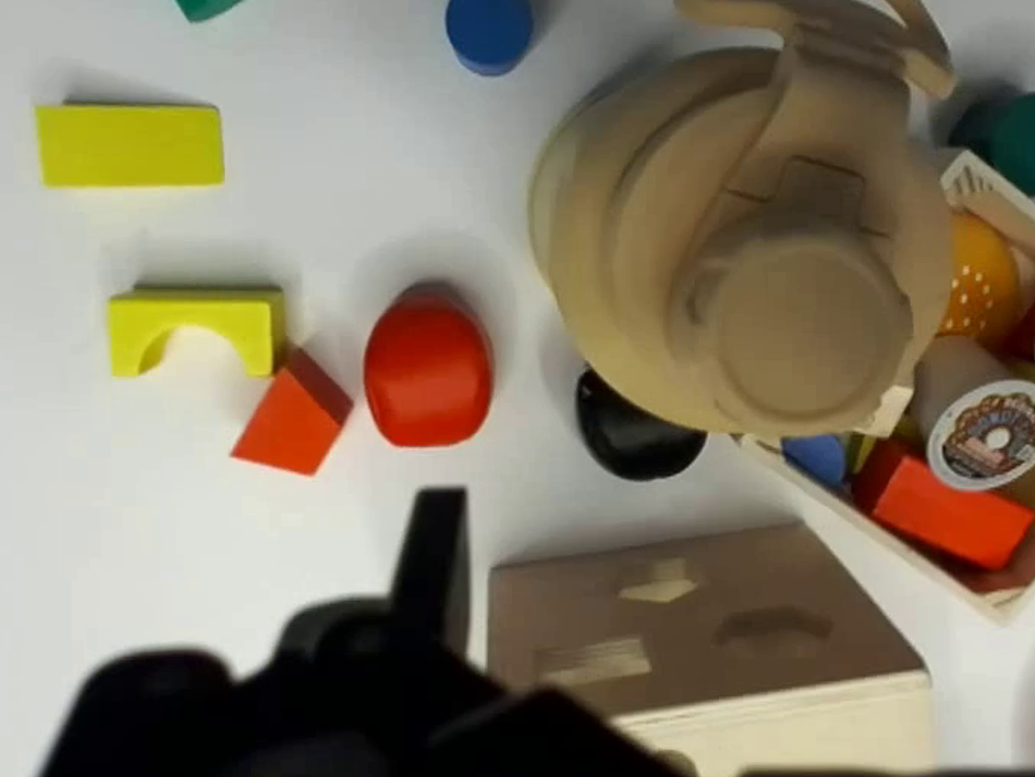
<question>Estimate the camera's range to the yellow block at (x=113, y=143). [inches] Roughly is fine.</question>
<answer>About 16 in from the camera.</answer>
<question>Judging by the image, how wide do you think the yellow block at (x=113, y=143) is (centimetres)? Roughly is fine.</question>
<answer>Looks like 3 cm.</answer>
